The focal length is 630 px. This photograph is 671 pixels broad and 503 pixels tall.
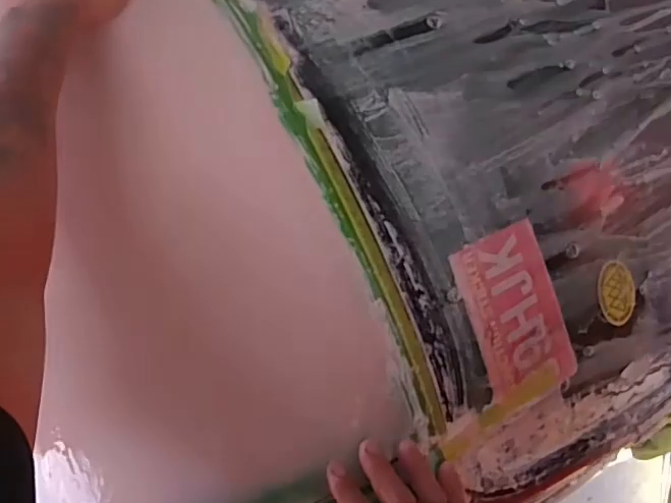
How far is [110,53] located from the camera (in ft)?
1.41

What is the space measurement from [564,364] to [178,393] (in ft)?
1.08

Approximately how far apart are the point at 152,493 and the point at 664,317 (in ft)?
1.77

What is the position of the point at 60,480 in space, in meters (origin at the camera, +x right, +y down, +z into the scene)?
(-0.187, 0.160, 0.385)

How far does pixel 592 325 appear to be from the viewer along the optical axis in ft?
1.79

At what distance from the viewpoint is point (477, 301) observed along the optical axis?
482 mm

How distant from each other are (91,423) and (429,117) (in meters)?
0.35

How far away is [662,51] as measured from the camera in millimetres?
744

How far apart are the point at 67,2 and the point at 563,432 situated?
52.5 centimetres

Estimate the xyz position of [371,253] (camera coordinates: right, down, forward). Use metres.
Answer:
(0.025, 0.001, 0.441)

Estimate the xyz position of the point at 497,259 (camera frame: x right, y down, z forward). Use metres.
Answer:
(0.132, 0.006, 0.497)

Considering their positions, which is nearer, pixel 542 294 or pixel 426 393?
pixel 426 393

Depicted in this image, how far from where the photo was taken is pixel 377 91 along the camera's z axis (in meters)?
0.48

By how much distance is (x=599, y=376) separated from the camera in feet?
1.79

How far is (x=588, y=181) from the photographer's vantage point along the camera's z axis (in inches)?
22.75

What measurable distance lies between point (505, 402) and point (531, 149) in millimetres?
225

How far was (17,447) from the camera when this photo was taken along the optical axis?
0.21 metres

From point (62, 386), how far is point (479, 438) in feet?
1.03

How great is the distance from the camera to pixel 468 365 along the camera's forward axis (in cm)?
46.9
